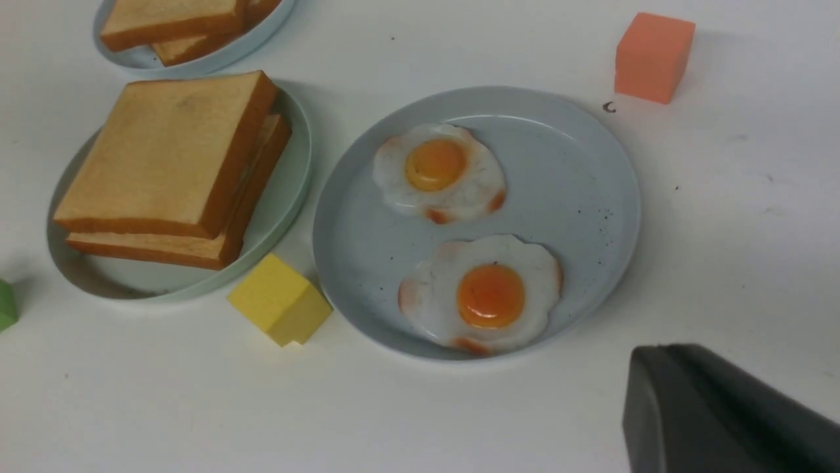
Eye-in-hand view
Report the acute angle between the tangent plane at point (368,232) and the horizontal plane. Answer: 2°.
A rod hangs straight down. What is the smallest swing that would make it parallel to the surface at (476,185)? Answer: 89°.
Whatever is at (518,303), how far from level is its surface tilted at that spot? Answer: 16°.
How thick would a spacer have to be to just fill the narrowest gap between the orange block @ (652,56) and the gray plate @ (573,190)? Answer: 3 centimetres.
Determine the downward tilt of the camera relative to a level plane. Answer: 56°.
